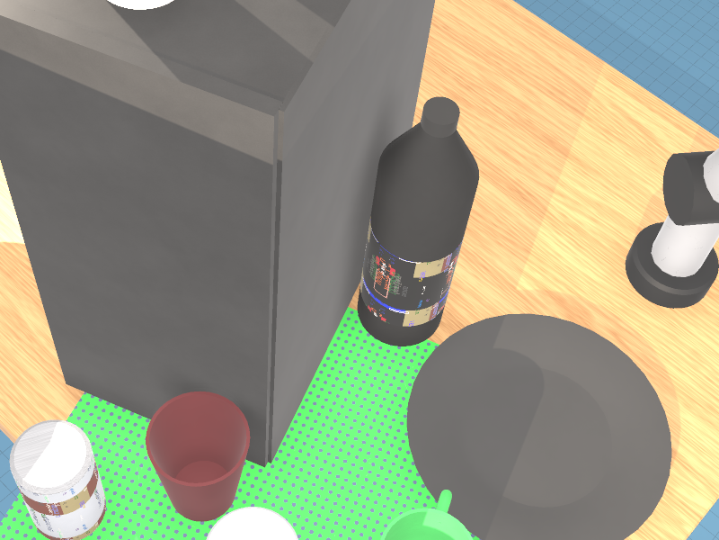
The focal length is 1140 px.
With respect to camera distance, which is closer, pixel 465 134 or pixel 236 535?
pixel 236 535

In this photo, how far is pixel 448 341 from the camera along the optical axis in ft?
3.76

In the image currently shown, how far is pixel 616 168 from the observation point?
1309 mm

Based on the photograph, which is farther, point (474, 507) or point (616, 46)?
point (616, 46)

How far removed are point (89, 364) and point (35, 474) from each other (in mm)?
145

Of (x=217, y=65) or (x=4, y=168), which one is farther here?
(x=4, y=168)

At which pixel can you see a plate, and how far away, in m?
(538, 431), 1.114 m

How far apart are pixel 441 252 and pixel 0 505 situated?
4.143ft

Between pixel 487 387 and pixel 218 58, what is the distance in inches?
22.06

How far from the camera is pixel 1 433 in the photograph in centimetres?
205.9

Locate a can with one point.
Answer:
(58, 480)

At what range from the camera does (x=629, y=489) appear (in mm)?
1081

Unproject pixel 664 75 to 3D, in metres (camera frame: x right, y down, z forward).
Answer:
(0.715, -0.456, 2.676)

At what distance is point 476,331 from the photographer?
1.16 meters

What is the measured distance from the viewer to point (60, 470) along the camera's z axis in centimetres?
93.0

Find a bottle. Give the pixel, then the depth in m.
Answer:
(417, 227), 0.985 m

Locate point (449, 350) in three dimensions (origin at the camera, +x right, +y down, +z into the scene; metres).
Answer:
(0.090, 0.080, 1.142)

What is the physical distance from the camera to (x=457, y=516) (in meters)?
1.05

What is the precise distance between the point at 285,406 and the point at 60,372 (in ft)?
0.78

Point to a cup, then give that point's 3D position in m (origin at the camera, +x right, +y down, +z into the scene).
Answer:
[199,453], at (-0.149, 0.169, 1.059)

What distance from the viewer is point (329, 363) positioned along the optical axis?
1142 mm
